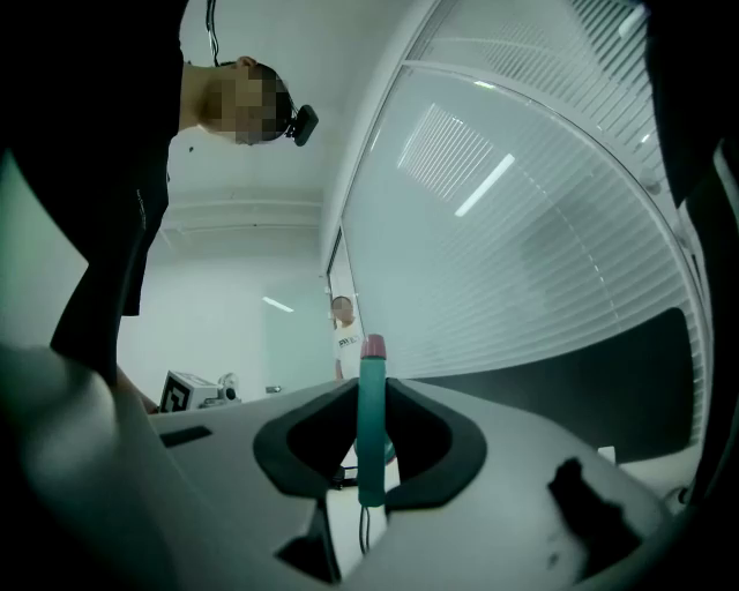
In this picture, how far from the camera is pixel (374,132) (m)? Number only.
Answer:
0.90
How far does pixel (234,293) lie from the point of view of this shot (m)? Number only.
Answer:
1.85
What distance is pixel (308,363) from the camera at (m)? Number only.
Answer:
1.83
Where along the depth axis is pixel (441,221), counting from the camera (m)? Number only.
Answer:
0.52
